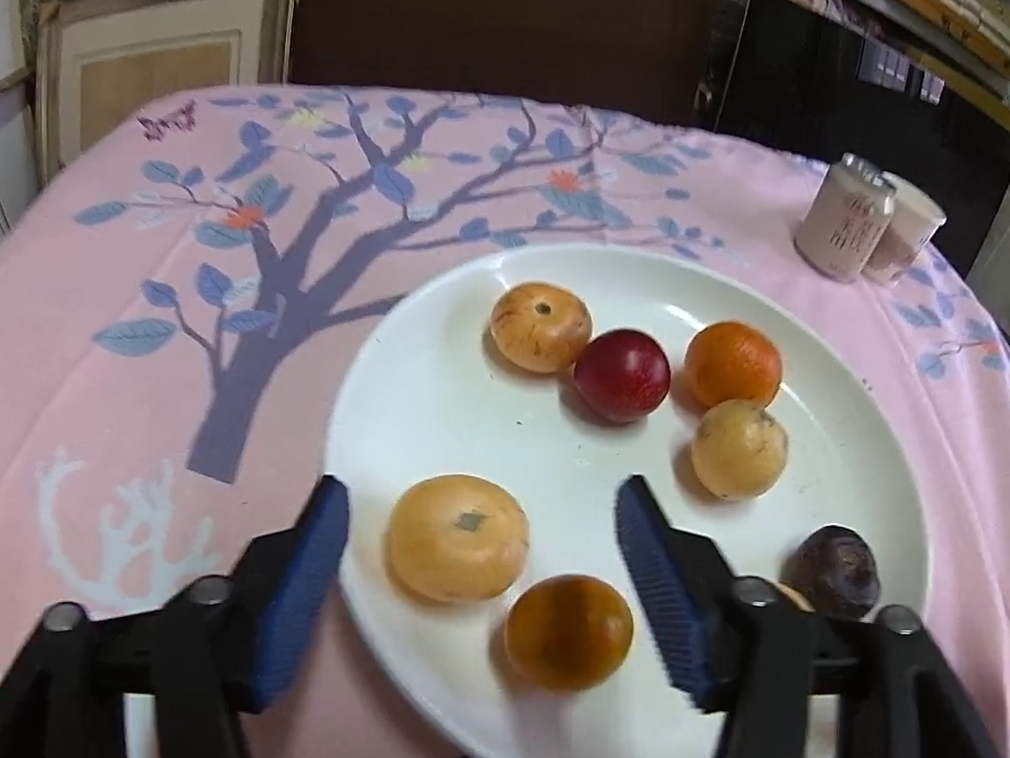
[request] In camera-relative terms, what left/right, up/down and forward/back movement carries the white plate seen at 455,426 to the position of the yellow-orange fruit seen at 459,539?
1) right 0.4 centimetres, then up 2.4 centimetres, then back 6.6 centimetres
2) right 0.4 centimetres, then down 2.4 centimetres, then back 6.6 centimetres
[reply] 2) right 0.4 centimetres, then down 2.4 centimetres, then back 6.6 centimetres
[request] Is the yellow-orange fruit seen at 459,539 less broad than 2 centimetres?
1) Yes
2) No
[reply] 2) No
